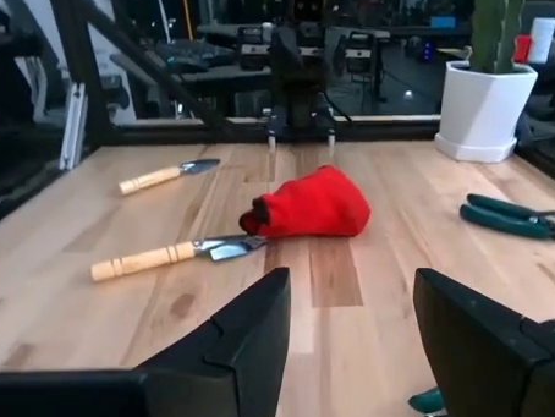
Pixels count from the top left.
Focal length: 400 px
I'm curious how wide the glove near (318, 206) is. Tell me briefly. Somewhere near 6.0 cm.
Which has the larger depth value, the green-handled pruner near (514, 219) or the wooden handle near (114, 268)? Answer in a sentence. It's the green-handled pruner.
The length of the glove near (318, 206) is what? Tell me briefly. Maybe 12.1 cm.
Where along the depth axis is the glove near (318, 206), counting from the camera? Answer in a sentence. I'd estimate 40.8 cm.
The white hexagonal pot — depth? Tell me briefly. Maybe 58.3 cm.
